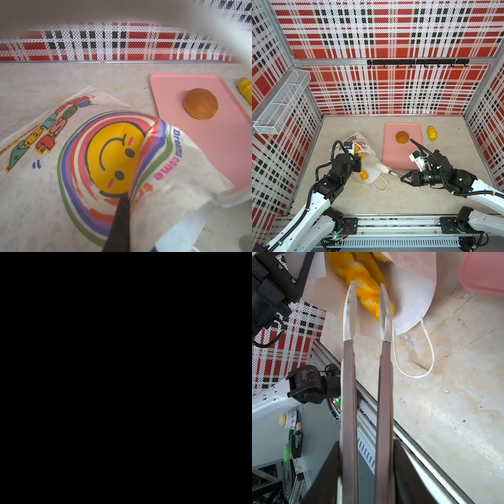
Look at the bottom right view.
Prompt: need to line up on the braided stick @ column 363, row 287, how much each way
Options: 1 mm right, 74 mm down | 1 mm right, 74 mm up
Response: 1 mm right, 74 mm up

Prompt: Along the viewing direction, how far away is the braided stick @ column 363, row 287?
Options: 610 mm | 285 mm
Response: 285 mm

